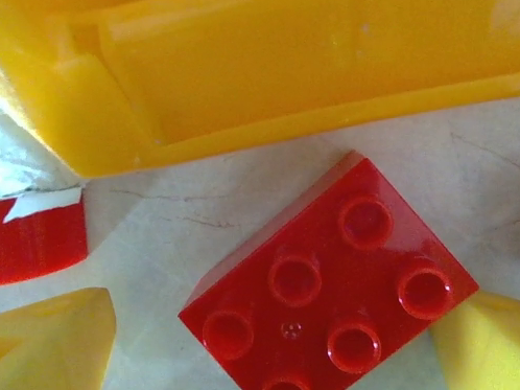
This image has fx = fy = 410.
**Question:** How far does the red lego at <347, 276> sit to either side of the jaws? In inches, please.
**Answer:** Right: 0.5 inches.

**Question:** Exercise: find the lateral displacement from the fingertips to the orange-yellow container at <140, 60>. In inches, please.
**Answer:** Left: 0.6 inches.

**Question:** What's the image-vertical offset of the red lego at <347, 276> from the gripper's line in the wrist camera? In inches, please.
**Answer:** Up: 0.8 inches.

